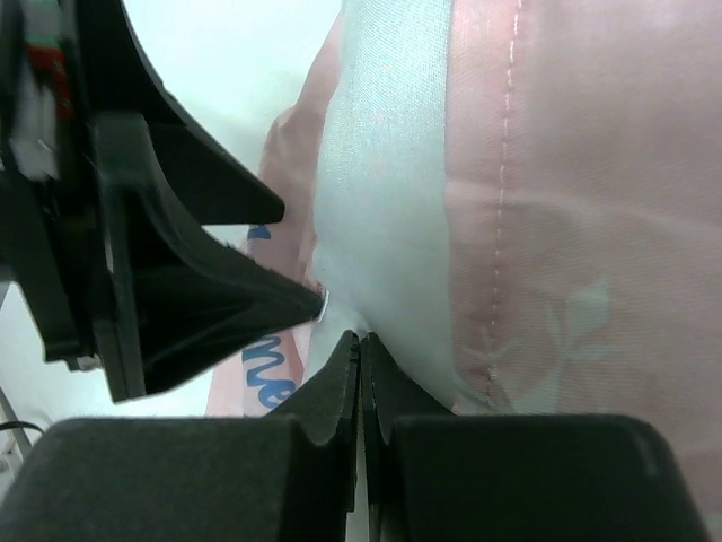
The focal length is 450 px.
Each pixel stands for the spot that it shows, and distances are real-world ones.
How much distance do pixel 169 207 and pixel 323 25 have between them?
0.750 feet

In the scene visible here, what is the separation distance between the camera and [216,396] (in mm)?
280

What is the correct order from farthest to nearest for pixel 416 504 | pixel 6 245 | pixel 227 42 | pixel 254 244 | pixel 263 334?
pixel 227 42 > pixel 254 244 > pixel 263 334 > pixel 6 245 > pixel 416 504

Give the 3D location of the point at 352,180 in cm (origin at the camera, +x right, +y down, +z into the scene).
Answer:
(-0.5, -3.2, 15.1)

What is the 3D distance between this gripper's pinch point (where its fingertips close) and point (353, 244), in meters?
0.04

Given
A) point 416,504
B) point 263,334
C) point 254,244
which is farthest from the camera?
point 254,244

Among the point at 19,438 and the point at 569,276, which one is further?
the point at 19,438

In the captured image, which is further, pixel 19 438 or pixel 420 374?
pixel 19 438

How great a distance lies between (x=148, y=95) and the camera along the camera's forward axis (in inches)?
6.45

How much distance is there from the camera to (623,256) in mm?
122

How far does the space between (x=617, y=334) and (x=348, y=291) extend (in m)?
0.09

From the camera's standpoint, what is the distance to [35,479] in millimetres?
31

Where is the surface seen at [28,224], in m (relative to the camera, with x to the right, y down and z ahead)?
(-0.084, -0.012, 0.109)

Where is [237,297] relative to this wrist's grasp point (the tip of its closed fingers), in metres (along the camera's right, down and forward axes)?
(-0.045, -0.015, 0.012)

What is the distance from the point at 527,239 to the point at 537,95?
0.136ft

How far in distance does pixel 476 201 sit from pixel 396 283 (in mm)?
37

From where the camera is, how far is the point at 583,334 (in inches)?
4.89

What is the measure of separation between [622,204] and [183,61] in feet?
1.20

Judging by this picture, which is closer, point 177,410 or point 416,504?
point 416,504

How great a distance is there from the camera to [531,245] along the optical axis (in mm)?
129

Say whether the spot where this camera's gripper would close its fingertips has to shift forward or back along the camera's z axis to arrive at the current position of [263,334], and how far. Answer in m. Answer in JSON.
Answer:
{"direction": "forward", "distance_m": 0.039}

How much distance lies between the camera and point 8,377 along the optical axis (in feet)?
1.45

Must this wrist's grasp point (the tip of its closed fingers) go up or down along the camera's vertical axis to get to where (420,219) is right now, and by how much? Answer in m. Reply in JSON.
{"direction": "up", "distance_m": 0.040}

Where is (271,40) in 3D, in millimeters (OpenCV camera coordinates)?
(-68, -166, 313)

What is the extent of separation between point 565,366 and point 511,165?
0.196ft

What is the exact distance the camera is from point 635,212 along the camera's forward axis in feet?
0.40

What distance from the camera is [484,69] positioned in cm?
12.7
